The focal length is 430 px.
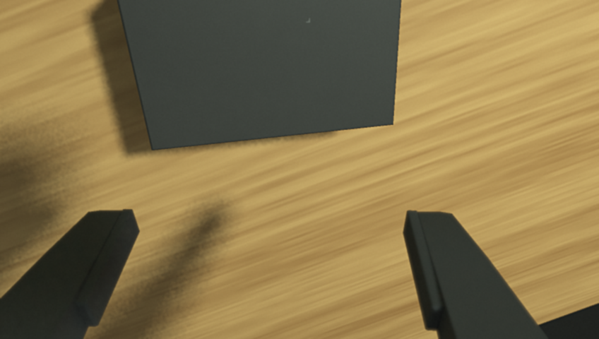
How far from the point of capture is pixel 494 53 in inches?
8.12

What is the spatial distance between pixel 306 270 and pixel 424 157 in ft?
0.305

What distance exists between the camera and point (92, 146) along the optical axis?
0.196 m

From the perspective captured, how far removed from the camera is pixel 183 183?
0.212m

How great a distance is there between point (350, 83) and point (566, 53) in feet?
0.418

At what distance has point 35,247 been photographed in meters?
0.216

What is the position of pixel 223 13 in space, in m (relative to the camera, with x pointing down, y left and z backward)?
(-0.052, 0.025, -0.142)

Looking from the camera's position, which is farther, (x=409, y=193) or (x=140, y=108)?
(x=409, y=193)

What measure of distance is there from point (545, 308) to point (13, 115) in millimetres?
343

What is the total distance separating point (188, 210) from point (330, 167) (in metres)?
0.076

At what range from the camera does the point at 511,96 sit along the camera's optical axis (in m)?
0.219

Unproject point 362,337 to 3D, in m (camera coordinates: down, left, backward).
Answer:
(0.113, -0.042, -0.287)

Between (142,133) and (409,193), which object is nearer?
(142,133)

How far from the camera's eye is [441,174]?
0.235 metres

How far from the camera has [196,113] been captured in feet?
0.513

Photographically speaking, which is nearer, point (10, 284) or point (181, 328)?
point (10, 284)

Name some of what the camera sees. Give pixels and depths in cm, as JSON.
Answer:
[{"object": "box", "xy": [261, 67], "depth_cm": 15.2}]

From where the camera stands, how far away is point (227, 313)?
25.7 centimetres
